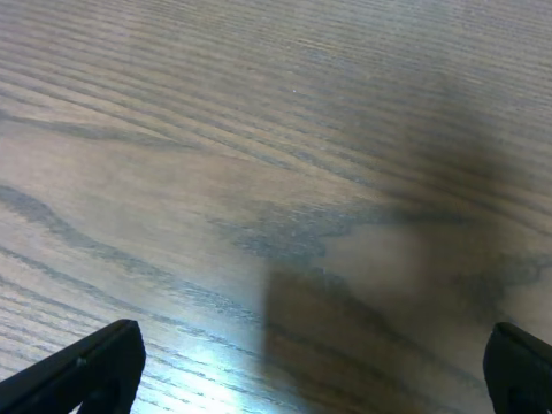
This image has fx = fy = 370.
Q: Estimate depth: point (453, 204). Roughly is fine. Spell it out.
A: Eighteen centimetres
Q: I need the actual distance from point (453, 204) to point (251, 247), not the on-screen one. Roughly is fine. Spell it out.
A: Ten centimetres
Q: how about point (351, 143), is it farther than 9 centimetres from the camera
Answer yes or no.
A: Yes
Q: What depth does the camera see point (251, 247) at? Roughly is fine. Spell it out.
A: Eighteen centimetres
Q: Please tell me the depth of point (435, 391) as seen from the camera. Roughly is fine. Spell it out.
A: Fifteen centimetres
